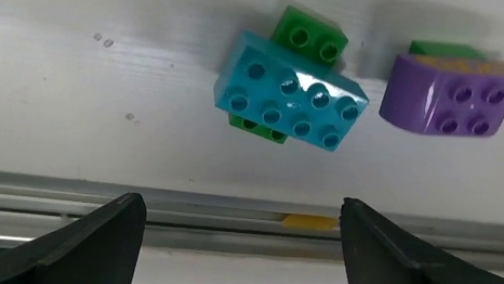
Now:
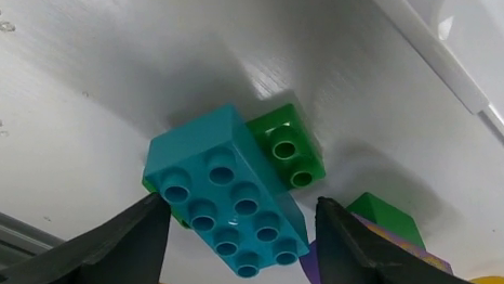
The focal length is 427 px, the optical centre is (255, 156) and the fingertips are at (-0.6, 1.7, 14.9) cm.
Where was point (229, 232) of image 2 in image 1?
[299, 116]
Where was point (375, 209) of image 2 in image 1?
[427, 51]
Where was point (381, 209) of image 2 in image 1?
[432, 49]
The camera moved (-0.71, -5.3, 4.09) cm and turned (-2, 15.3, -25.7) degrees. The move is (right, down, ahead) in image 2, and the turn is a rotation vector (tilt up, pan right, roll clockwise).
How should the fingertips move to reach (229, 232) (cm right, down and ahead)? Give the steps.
In image 1: (299, 116)
Lens distortion: small
Without the rotation = (299, 116) rotated by (2, -15.3, 25.7) degrees = (205, 99)
Shift in y = 99 - 232 = -133 px
Pixels from centre = 99 - 156 = -57 px
Depth = (focal length * move down - pixels from centre * move ahead) / shift = (427 * (-5.3) - (-57) * 4.09) / (-133) = (-2263.1 - (-233.13)) / (-133) = -2029.97 / (-133) = 15.3 cm
Right of the camera = (x - centre x) * depth / focal length = (229 - 255) * 15.3 / 427 = -0.9 cm
Down from the camera = (y - centre y) * depth / focal length = (232 - 156) * 15.3 / 427 = 2.7 cm
From the fingertips = (right, down, depth) - fingertips = (-0.9, 2.7, 15.3) - (-0.6, 1.7, 14.9) = (-0.3, 1.0, 0.4) cm
Between the fingers? yes
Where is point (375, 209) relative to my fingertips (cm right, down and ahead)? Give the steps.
In image 1: (427, 51)
Lens distortion: small
Without the rotation = (427, 51) rotated by (2, -15.3, 25.7) degrees = (338, 99)
Shift in y = 99 - 209 = -110 px
Pixels from centre = 99 - 156 = -57 px
Depth = (focal length * move down - pixels from centre * move ahead) / shift = (427 * (-5.3) - (-57) * 4.09) / (-110) = (-2263.1 - (-233.13)) / (-110) = -2029.97 / (-110) = 18.5 cm
Right of the camera = (x - centre x) * depth / focal length = (375 - 255) * 18.5 / 427 = 5.2 cm
Down from the camera = (y - centre y) * depth / focal length = (209 - 156) * 18.5 / 427 = 2.3 cm
From the fingertips = (right, down, depth) - fingertips = (5.2, 2.3, 18.5) - (-0.6, 1.7, 14.9) = (5.8, 0.6, 3.6) cm
Between the fingers? no
